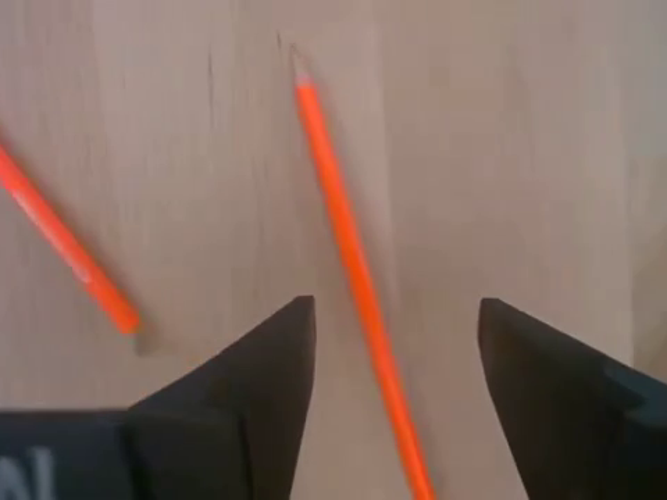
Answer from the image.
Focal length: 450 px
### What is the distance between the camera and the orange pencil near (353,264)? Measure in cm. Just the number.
16.4

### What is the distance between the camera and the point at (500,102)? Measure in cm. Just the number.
16.3

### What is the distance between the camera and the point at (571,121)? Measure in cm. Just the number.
16.5

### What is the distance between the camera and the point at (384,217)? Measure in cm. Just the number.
16.4

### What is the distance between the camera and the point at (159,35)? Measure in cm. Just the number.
15.4

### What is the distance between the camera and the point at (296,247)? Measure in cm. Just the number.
16.3

